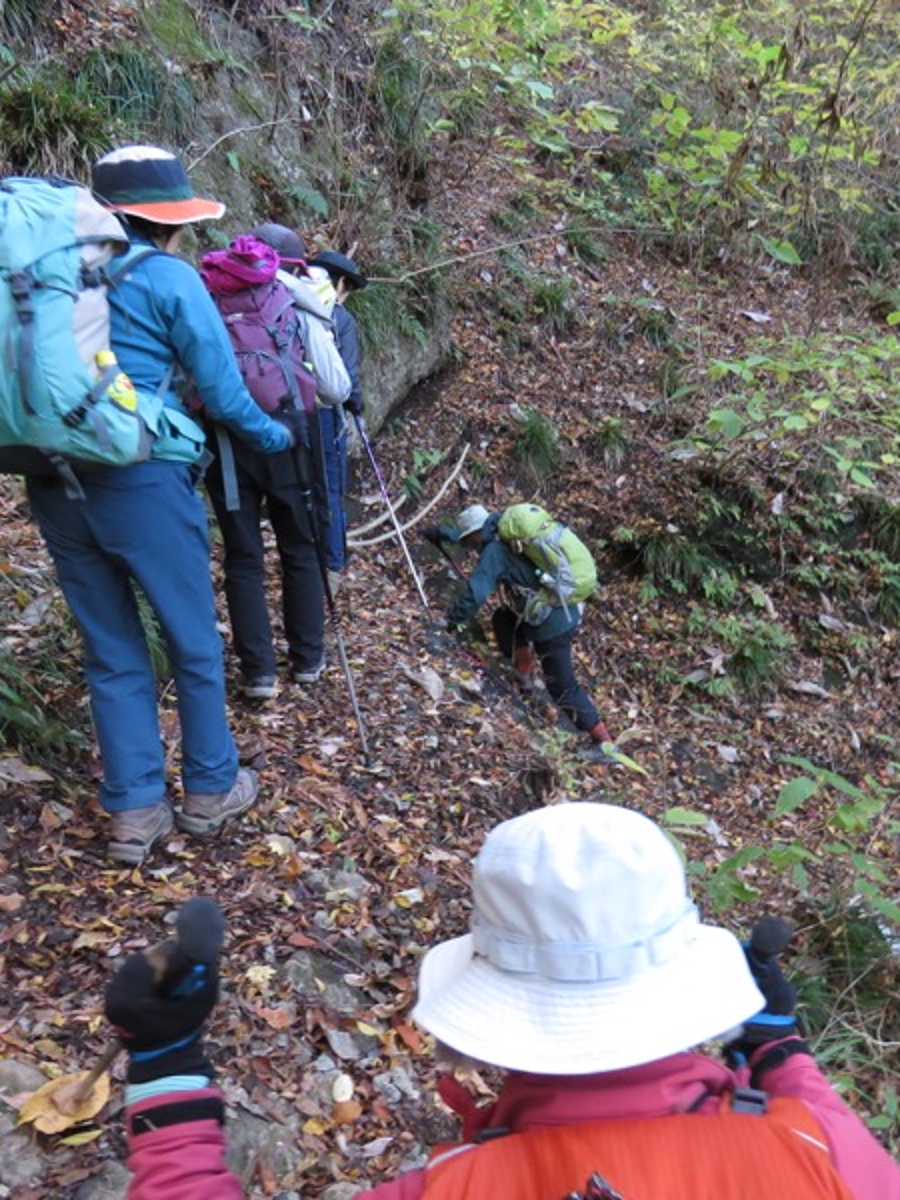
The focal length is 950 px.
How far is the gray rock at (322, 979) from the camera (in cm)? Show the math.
Opposite edges: (284, 963), (360, 1001)
Real span: about 32.0 cm
Apparent span = sqrt((360 - 284)^2 + (1001 - 963)^2) = 85 px
Depth = focal length * real span / apparent span = 950 * 32.0 / 85 = 357.6 cm
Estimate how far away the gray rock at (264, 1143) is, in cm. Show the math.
Opposite edges: (245, 1110), (245, 1187)
Real span: about 23.5 cm
Apparent span = 1187 - 1110 = 77 px
Depth = focal length * real span / apparent span = 950 * 23.5 / 77 = 289.9 cm
